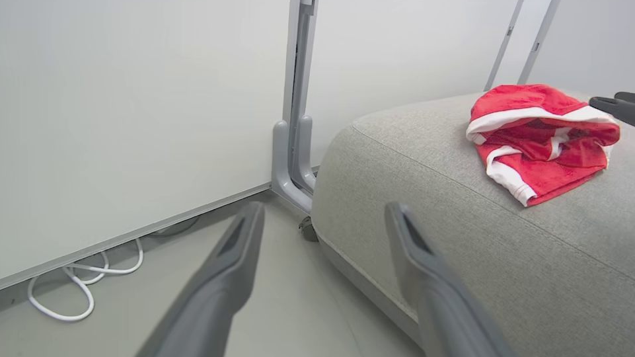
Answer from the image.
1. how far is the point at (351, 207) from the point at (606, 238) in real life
Approximately 0.324 m
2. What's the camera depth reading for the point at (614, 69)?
Approximately 1.068 m
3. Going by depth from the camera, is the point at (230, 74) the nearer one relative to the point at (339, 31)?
Yes
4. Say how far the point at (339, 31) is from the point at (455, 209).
Approximately 0.543 m
